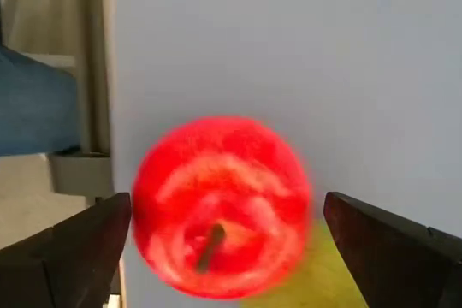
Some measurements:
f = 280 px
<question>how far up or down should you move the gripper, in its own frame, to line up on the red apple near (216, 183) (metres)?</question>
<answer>0.013 up</answer>
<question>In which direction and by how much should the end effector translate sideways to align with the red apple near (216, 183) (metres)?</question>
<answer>0.005 left</answer>
